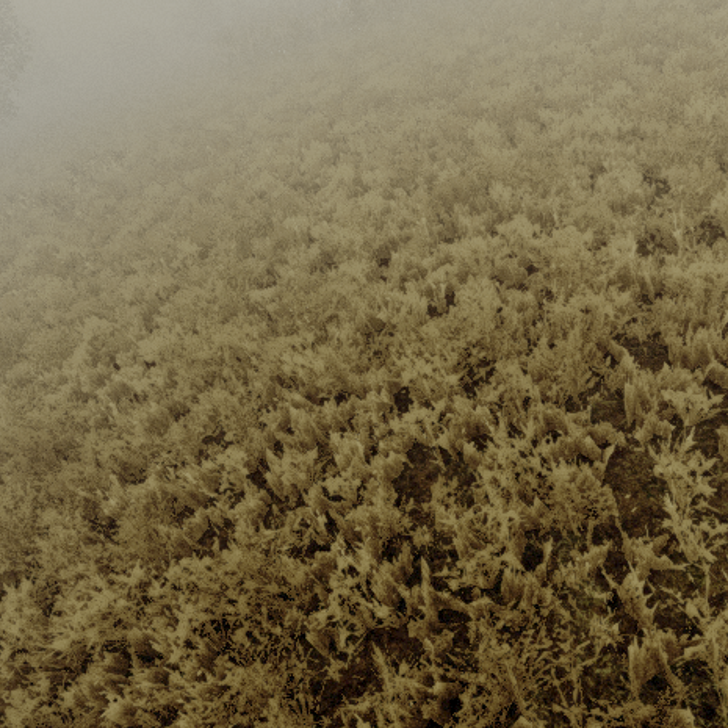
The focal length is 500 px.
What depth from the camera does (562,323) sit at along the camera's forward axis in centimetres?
444

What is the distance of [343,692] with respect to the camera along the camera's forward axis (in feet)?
10.7

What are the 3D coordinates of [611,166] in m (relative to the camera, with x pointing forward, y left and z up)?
(6.13, -3.19, 2.55)

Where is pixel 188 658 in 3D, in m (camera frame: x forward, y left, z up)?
(3.39, 1.10, -1.85)

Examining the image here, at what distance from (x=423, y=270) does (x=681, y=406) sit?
3.25m

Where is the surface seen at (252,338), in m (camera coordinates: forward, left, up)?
(6.08, 1.32, 0.33)

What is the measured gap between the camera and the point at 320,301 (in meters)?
5.81

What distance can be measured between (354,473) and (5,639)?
292cm

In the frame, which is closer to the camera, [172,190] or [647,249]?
[647,249]

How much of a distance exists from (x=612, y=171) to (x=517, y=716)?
562cm

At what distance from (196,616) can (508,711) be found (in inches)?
80.7

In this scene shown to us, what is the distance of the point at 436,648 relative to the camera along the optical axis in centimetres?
325

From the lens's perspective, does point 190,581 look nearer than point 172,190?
Yes

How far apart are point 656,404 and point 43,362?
24.5 feet

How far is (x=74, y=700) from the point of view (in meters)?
3.54

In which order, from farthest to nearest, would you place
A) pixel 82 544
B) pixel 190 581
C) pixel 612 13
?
pixel 612 13
pixel 82 544
pixel 190 581

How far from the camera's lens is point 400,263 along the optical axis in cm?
610

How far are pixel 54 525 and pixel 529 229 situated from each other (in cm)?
546

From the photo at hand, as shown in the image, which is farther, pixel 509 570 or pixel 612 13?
pixel 612 13

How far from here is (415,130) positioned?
9.41 meters

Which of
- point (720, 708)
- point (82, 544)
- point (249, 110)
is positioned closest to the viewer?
point (720, 708)

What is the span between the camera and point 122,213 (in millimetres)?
11120

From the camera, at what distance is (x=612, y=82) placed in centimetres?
768
